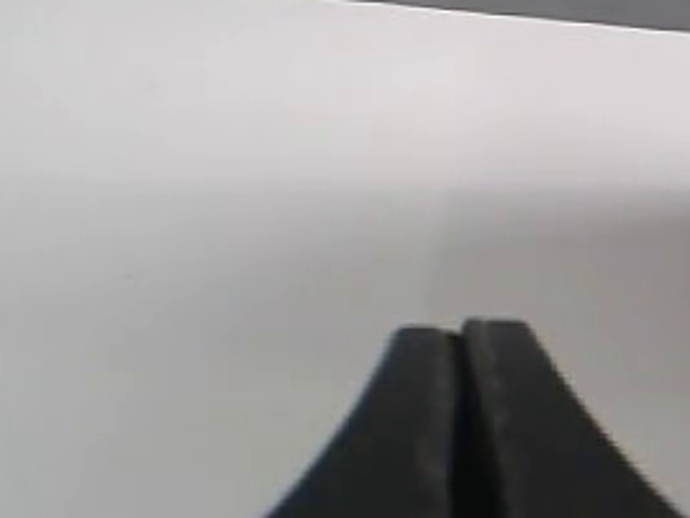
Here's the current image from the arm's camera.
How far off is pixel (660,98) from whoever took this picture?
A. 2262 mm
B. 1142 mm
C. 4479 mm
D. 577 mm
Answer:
D.
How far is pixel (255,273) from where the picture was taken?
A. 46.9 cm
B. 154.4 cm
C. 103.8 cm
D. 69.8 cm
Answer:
A.
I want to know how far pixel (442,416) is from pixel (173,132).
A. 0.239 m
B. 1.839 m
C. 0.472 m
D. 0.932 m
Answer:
C.
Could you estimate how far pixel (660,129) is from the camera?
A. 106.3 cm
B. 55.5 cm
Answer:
B.
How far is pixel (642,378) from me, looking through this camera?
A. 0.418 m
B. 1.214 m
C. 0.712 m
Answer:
A.
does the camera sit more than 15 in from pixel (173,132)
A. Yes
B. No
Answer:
A.
